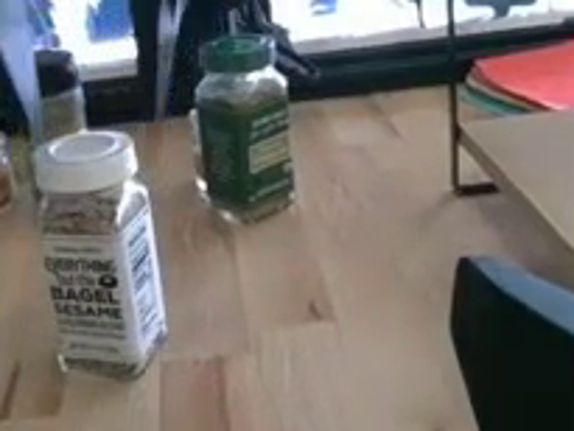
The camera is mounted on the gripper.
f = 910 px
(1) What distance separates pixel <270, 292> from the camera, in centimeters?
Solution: 48.4 centimeters
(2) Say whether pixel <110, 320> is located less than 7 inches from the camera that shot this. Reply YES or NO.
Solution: NO
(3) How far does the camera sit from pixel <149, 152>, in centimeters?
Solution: 68.5 centimeters
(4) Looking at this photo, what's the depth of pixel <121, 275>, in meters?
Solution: 0.396 meters
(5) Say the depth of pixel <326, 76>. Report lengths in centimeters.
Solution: 77.3 centimeters
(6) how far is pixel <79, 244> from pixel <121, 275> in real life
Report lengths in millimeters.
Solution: 23 millimeters
